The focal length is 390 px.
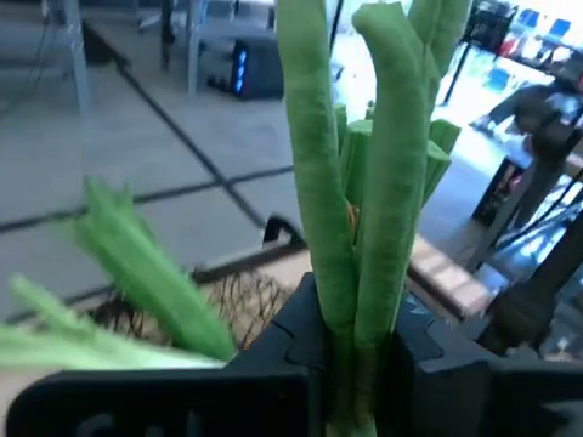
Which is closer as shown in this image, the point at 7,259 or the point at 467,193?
the point at 7,259

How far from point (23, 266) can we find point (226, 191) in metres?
1.09

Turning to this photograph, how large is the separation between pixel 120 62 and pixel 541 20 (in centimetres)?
367.7

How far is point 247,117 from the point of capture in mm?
3287

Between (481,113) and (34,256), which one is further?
(481,113)

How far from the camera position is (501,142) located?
3639 mm

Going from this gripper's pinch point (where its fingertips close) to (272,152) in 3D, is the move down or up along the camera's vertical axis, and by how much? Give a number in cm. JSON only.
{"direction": "up", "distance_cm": 50.3}

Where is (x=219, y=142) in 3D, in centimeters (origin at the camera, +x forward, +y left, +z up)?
(283.0, 51.3, 54.2)

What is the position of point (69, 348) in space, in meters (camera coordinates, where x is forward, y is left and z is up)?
(0.408, 0.229, -0.135)

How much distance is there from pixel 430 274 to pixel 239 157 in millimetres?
2095

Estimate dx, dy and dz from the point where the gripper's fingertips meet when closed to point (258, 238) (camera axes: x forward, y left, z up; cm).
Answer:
(197.2, 18.6, -8.5)

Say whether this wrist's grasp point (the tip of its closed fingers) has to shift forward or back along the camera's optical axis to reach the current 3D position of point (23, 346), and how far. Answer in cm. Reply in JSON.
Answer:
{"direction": "forward", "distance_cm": 27.6}

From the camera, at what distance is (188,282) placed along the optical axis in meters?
0.52

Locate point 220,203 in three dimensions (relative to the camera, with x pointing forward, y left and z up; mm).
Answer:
(2256, 402, 86)

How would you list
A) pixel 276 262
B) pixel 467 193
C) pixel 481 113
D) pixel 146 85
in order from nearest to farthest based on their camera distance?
pixel 276 262 → pixel 467 193 → pixel 146 85 → pixel 481 113

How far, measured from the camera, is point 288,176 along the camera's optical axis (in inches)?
105.41

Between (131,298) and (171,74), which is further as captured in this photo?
(171,74)

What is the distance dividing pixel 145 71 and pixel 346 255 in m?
3.96

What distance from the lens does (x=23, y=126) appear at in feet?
7.94

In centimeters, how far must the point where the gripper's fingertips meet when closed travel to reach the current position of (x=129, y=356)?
39.6

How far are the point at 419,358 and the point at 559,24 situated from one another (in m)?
4.09

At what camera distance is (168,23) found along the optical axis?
3864 millimetres

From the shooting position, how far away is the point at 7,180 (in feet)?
6.64

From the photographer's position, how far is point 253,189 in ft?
8.01

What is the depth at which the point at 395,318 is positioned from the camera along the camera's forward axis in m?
0.07

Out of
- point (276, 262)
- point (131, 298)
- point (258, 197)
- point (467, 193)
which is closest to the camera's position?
point (131, 298)

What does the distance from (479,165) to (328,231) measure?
3.69 metres
